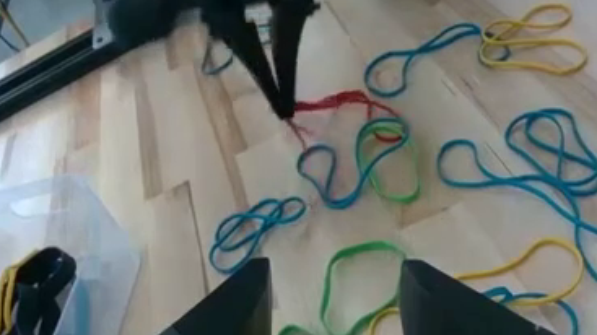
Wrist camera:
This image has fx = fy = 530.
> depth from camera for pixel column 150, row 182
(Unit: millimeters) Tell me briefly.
Pixel column 150, row 182 sits about 461 millimetres away.
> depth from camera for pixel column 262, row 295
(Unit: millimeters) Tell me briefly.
Pixel column 262, row 295 sits about 87 millimetres away.
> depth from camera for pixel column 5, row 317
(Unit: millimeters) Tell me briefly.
Pixel column 5, row 317 sits about 352 millimetres away.
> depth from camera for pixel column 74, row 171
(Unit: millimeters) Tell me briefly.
Pixel column 74, row 171 sits about 522 millimetres away.
